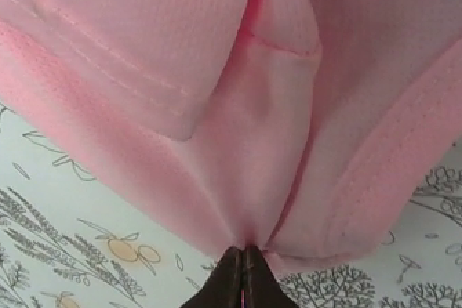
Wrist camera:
Q: The pink cloth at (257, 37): how far in front of the fingers, along the direction the hand points in mm? Answer in JSON.
A: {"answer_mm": 8}
